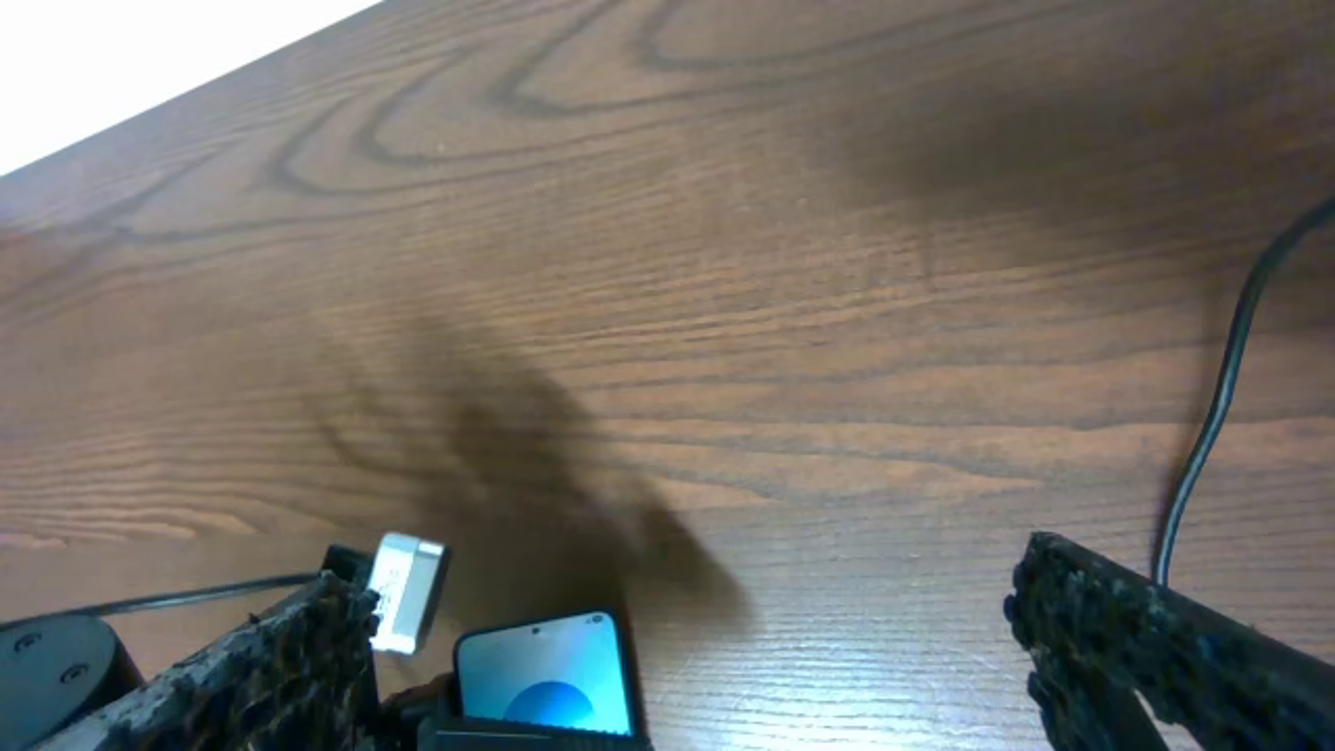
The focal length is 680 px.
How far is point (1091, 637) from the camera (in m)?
0.07
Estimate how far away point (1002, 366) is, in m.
0.28
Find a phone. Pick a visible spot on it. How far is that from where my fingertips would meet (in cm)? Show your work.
Where the fingertips would meet: pixel (659, 620), depth ~ 9.5 cm
Phone: pixel (539, 670), depth ~ 31.1 cm
Forward = object depth - fingertip depth = 31.1 - 9.5 = 21.6 cm
Right of the fingertips ~ -5.6 cm
Down from the fingertips ~ 10.3 cm
Distance = sqrt(forward**2 + right**2 + down**2) = sqrt(21.6**2 + (-5.6)**2 + 10.3**2) = 24.6 cm
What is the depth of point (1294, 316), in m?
0.24
